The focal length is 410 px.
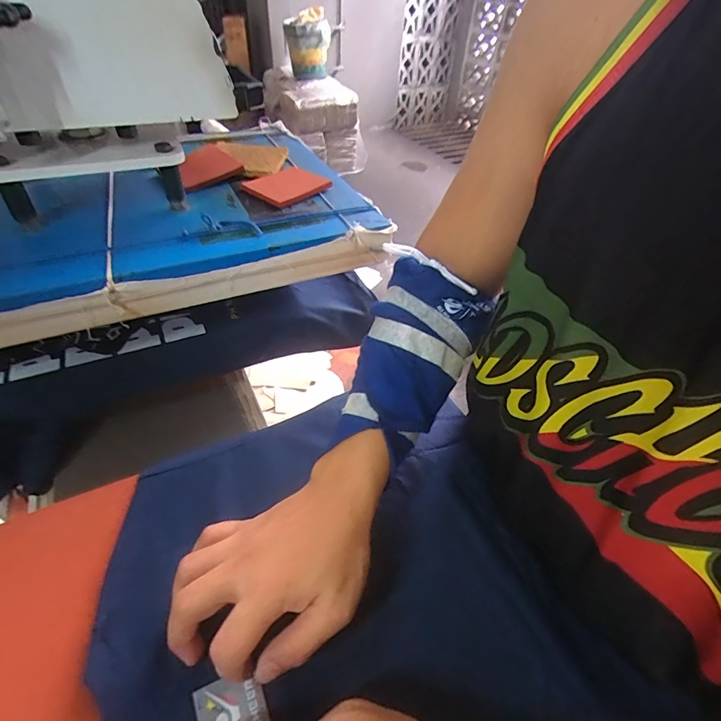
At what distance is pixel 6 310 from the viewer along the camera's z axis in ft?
1.172

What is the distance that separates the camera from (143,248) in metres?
0.417

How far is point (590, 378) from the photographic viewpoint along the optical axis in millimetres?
217

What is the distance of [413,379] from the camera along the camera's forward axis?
0.311m

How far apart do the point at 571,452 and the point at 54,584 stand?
37.6 cm

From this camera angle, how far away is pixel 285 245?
44.6cm

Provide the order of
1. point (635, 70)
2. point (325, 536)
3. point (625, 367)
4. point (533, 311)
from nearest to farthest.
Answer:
point (635, 70)
point (625, 367)
point (533, 311)
point (325, 536)

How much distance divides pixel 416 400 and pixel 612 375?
0.452ft

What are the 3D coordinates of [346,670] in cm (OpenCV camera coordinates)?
(-1.0, 20.9, 27.3)

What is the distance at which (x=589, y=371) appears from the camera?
0.216 metres

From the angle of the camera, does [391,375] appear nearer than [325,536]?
No

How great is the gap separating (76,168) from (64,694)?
444mm

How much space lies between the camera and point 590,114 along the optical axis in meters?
0.183

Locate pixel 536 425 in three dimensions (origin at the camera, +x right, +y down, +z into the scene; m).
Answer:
(0.114, 0.042, 0.262)

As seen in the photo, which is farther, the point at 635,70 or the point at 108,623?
the point at 108,623

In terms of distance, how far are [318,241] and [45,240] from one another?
28.1cm

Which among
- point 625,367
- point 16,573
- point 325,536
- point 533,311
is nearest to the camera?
point 625,367

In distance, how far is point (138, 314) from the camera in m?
0.417

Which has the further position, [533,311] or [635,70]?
[533,311]

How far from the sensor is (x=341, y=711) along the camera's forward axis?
0.225 meters

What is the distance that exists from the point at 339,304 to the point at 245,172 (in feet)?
0.734

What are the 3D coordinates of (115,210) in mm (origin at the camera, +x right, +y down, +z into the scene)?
(-286, -176, 473)

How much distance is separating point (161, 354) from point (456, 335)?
36.3 centimetres
